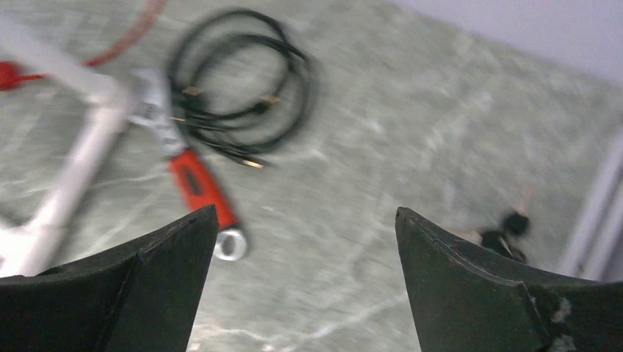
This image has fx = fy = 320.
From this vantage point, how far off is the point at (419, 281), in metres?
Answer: 0.114
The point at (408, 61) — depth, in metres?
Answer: 0.347
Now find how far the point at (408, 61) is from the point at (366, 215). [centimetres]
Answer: 17.5
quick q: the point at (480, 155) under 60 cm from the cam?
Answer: Yep
